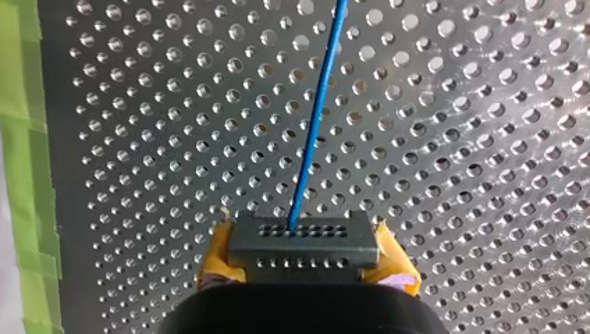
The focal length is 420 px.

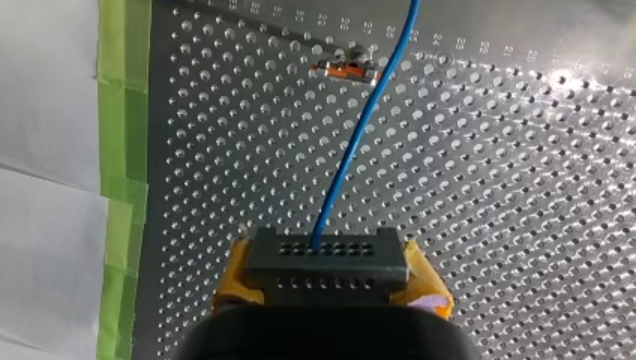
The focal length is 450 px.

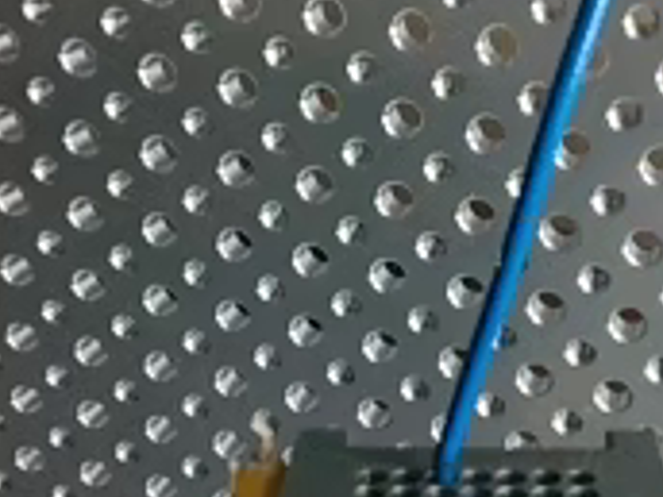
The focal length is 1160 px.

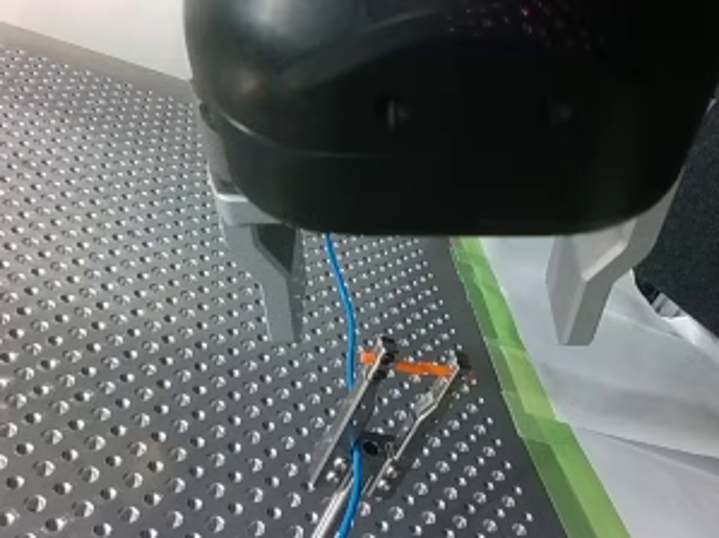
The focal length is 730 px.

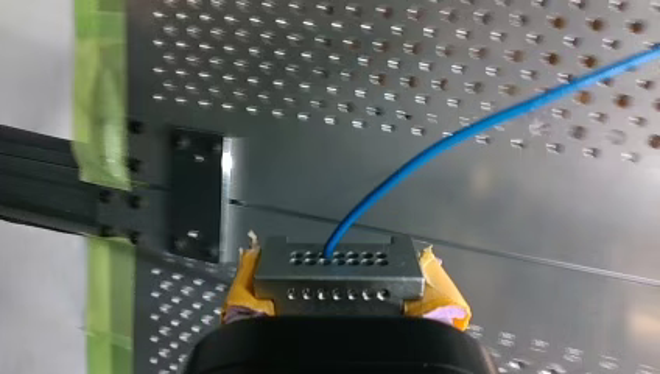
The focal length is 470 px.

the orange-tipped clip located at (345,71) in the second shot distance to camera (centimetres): 25
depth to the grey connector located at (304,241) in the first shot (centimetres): 12
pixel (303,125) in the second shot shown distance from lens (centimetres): 43
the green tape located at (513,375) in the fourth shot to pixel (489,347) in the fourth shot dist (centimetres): 3
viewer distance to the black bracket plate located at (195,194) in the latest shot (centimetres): 36
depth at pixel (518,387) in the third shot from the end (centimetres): 29
